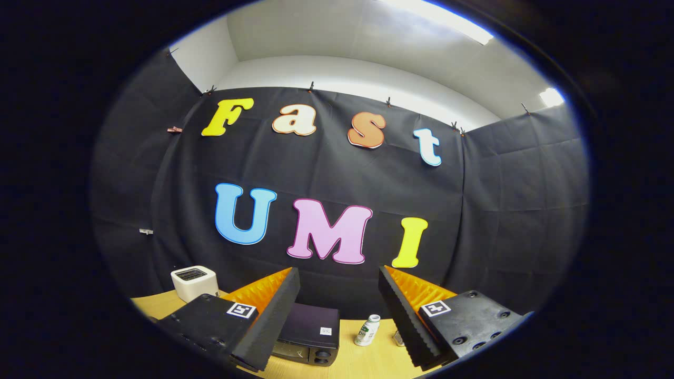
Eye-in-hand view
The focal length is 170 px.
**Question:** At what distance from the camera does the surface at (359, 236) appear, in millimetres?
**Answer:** About 801 millimetres

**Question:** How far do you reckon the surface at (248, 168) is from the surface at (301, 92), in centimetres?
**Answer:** About 66.5 centimetres

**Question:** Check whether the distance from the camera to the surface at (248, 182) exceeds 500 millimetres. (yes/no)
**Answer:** Yes

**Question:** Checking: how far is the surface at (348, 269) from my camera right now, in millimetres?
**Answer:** About 773 millimetres

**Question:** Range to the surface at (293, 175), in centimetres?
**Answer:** About 81.5 centimetres

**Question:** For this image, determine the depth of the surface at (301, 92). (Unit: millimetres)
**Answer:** About 914 millimetres

